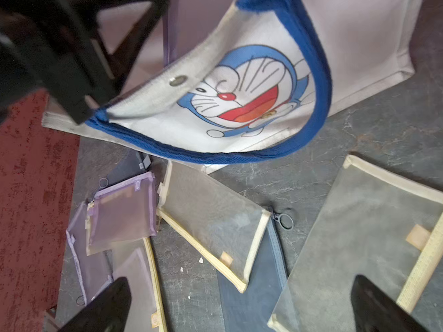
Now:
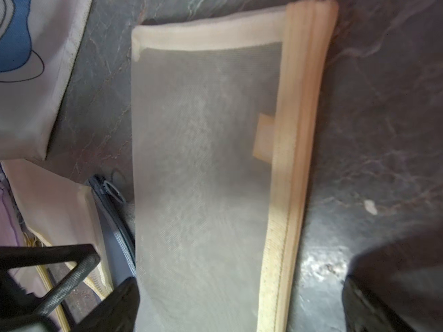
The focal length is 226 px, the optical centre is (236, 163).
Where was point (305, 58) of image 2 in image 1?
out of view
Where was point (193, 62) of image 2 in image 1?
[381, 184]
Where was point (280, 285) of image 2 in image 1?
[406, 305]
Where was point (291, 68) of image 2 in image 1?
out of view
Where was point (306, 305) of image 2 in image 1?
hidden
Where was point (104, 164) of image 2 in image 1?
[277, 201]
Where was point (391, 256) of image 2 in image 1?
out of view
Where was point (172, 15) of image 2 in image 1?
[375, 159]
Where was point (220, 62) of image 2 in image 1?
[399, 192]
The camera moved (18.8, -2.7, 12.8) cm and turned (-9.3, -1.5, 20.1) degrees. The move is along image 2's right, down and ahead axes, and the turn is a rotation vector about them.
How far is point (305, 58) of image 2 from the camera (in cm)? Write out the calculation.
Same point in image 1: out of view, so can't triangulate
Depth: about 8.4 cm
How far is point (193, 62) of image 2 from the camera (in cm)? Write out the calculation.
Same point in image 1: (381, 184)
Lens distortion: small, but non-square pixels can throw off triangulation
Depth: about 12.3 cm
